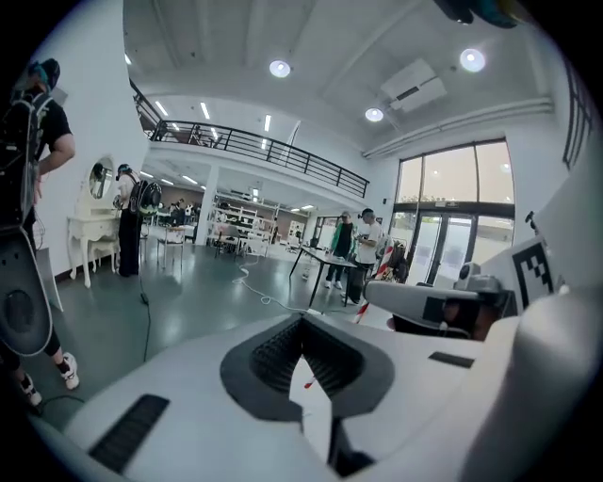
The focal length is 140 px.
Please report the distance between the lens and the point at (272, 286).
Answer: ~2526 mm
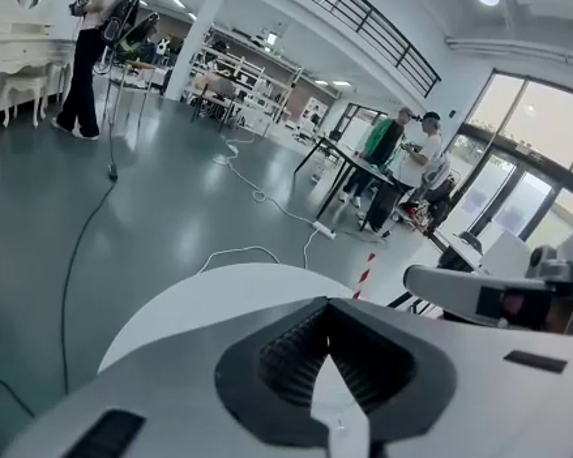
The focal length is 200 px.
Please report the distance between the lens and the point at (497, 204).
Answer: ~2362 mm
